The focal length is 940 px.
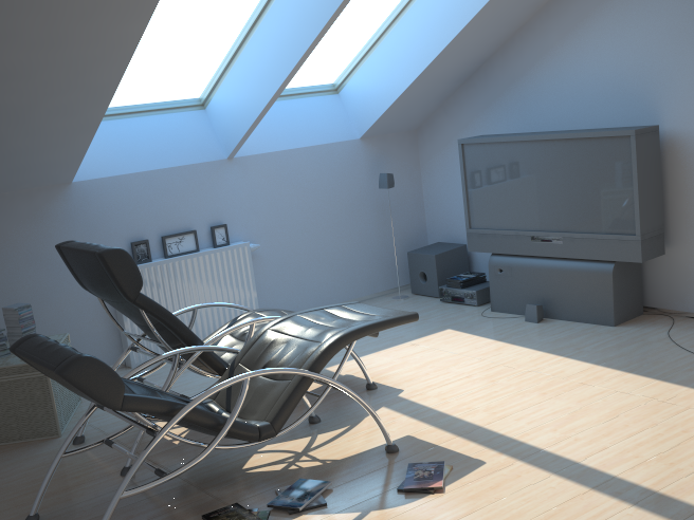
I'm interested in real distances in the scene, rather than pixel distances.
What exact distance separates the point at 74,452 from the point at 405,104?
15.3 ft

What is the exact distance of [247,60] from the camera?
7341 mm

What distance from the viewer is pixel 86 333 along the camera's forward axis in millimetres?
7322

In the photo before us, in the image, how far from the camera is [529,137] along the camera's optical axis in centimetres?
724

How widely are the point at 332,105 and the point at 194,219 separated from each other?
1.83m

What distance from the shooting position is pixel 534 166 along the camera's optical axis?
23.9 ft

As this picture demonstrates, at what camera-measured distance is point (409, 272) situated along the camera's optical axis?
8831 millimetres

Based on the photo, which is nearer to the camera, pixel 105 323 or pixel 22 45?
pixel 22 45

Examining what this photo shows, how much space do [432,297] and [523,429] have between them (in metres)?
3.56

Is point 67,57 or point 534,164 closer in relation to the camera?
point 67,57

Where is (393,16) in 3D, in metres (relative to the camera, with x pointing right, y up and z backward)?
(0.39, 2.04, -7.94)

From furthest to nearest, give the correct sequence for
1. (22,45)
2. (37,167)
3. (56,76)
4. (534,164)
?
1. (534,164)
2. (37,167)
3. (56,76)
4. (22,45)

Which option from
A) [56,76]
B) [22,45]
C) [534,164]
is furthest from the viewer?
[534,164]

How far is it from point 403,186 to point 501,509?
17.0 feet

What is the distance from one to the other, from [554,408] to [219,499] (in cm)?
200

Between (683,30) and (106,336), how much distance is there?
4.86 meters

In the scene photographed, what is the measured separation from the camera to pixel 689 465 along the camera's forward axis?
4408 mm

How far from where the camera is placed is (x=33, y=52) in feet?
17.7

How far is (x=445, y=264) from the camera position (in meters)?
8.58

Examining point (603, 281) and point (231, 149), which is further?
point (231, 149)

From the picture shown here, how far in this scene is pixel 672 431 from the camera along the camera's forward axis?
4836 millimetres

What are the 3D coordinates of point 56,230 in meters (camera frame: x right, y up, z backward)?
(-2.18, 0.22, -7.14)

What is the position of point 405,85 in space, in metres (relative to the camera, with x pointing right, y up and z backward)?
(0.50, 1.48, -8.01)
